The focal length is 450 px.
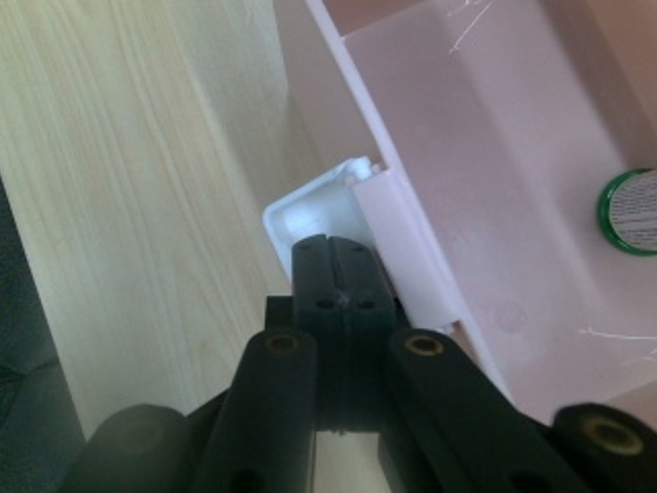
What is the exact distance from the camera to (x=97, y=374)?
8.15 inches

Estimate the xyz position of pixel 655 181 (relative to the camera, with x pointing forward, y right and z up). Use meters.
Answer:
(0.188, 0.129, 0.026)

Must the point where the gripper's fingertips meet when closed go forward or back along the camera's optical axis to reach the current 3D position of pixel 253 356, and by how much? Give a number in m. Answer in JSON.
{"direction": "back", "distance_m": 0.043}

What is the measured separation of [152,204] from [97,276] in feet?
0.15

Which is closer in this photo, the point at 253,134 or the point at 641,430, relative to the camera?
the point at 641,430

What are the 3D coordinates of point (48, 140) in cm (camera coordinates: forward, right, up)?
(21.1, -14.1, 5.3)

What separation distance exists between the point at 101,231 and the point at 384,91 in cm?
15.3

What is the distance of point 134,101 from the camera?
0.21 m

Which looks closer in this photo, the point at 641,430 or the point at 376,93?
the point at 641,430

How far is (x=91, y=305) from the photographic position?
0.21m

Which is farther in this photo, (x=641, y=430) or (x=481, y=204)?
(x=481, y=204)

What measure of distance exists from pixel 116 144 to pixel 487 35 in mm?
186

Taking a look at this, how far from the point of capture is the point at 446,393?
0.06m

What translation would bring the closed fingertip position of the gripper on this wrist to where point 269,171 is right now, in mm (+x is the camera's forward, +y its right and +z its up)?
(101, -27, 42)

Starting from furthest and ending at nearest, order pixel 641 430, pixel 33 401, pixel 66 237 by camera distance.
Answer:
pixel 33 401 → pixel 66 237 → pixel 641 430

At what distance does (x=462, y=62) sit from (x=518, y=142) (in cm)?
4.6

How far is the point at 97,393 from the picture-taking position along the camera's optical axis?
0.21m

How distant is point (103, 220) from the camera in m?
0.21

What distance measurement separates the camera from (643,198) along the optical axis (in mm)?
191

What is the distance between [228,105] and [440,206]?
4.42 inches

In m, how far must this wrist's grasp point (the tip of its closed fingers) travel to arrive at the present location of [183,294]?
0.12

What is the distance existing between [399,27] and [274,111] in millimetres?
71

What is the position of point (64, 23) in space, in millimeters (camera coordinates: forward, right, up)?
(214, -134, 114)

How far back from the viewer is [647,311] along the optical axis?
0.22m

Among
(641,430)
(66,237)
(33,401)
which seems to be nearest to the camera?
(641,430)

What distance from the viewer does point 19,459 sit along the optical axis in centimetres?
27.8

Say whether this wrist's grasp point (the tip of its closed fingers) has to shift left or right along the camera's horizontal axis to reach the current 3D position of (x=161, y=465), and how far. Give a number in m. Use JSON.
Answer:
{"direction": "left", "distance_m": 0.018}
